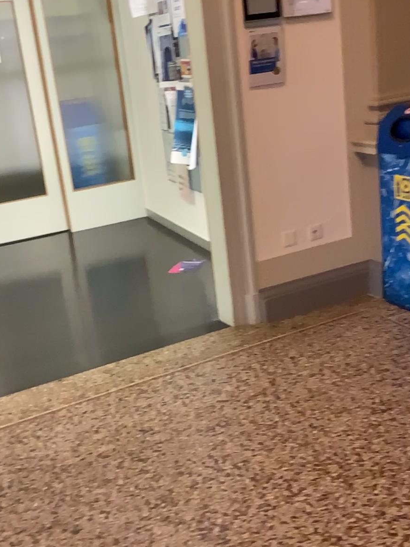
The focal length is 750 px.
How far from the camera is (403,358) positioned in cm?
350

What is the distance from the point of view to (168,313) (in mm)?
4396

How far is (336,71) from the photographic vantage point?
4.01 m

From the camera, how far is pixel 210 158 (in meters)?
3.79

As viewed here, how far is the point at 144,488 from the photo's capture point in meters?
2.73

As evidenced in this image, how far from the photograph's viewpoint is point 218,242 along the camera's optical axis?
3.94 m

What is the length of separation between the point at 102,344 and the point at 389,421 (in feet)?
5.52

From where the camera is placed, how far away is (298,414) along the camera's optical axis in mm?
3109

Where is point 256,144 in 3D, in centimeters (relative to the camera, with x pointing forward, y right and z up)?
(387, 27, 67)

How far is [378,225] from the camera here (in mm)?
4123

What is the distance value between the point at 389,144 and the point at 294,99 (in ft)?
1.82

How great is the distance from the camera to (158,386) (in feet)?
11.4

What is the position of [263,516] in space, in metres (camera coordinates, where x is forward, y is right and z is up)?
(2.50, 0.19, -0.80)

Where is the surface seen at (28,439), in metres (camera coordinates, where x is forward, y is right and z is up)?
(3.15, -0.73, -0.69)

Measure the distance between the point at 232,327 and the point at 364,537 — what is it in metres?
1.81
